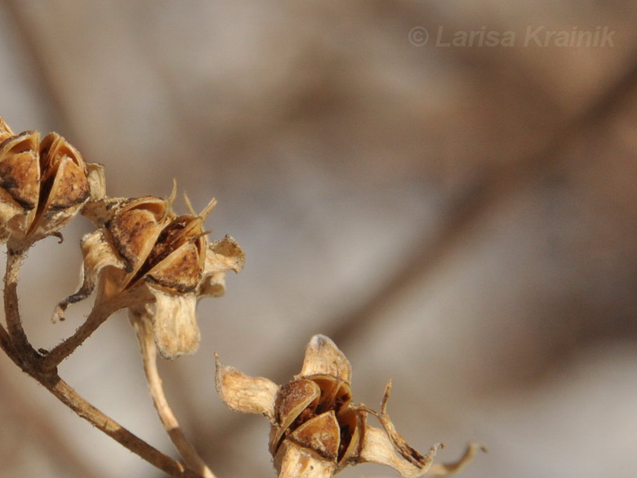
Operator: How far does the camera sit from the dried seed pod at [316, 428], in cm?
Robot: 7.7
